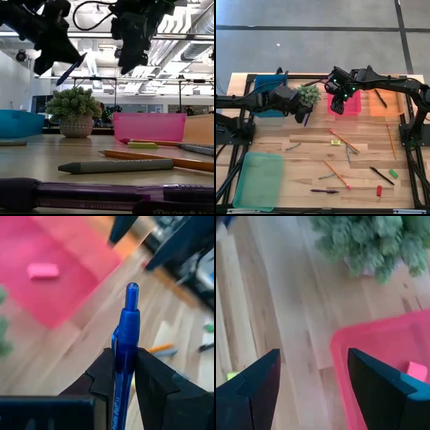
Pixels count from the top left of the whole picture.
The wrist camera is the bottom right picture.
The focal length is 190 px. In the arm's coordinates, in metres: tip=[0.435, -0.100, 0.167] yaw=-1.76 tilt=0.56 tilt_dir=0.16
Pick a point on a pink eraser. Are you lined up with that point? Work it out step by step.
Pink eraser: at (414, 371)
Spot straight below the gripper: (330, 356)
Error right in the picture: about 0.108 m
Error up in the picture: about -0.019 m
Picture right, in the arm's axes = (cos(yaw), sin(yaw)) = (cos(-1.76), sin(-1.76)) = (-0.188, -0.982)
Picture up, in the arm's axes = (-sin(yaw), cos(yaw)) = (0.982, -0.188)
Move = error right * picture right + error up * picture up = 0.108 * (-0.188, -0.982) + (-0.019) * (0.982, -0.188) = (-0.039, -0.102) m
Goal = tip + move = (0.435, -0.100) + (-0.039, -0.102) = (0.396, -0.202) m
Length of the move = sqrt((-0.039)^2 + (-0.102)^2) = 0.109 m
Lined up (within 0.02 m)? 0.109 >= 0.02, so no
